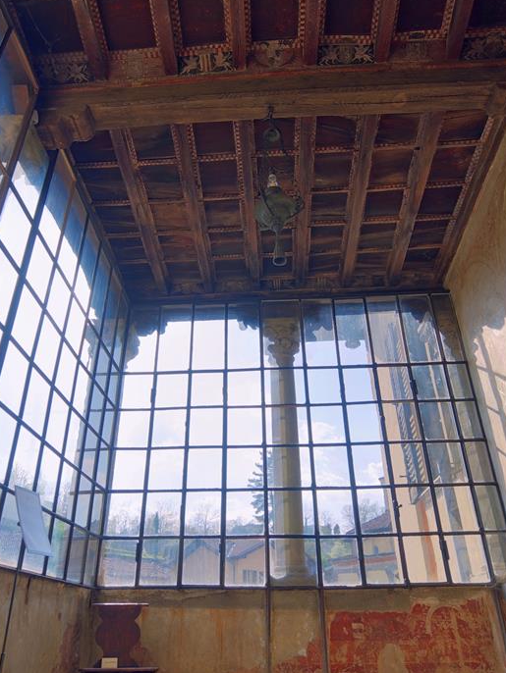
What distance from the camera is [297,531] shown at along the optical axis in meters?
7.05

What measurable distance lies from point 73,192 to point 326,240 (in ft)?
11.9

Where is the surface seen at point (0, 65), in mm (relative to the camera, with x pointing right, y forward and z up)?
(-2265, 4684, 2437)

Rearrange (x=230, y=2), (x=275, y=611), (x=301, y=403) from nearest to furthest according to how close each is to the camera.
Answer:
(x=230, y=2) → (x=275, y=611) → (x=301, y=403)

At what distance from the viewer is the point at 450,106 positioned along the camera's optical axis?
18.1 ft

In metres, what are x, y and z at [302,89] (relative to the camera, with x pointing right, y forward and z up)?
(0.49, 5.38, 2.48)

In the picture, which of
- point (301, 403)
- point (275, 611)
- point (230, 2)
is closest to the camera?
point (230, 2)

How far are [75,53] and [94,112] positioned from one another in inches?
22.6

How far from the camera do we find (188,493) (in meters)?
7.33

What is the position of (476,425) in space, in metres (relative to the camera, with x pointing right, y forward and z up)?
(2.99, 7.57, -1.18)

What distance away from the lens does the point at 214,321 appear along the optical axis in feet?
28.6

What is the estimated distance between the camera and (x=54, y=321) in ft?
18.7

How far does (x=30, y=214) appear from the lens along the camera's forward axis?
516 centimetres

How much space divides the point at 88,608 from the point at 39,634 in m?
1.44

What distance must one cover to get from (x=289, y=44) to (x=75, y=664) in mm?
6878

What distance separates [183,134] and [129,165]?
0.80m

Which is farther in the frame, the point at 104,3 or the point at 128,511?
the point at 128,511

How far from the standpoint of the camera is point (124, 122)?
5565 millimetres

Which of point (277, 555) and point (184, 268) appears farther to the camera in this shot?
point (184, 268)

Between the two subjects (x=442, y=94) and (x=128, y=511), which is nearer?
(x=442, y=94)

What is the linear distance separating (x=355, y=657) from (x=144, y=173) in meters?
6.17

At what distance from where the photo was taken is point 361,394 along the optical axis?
7.96 m

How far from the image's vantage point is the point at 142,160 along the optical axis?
651 cm
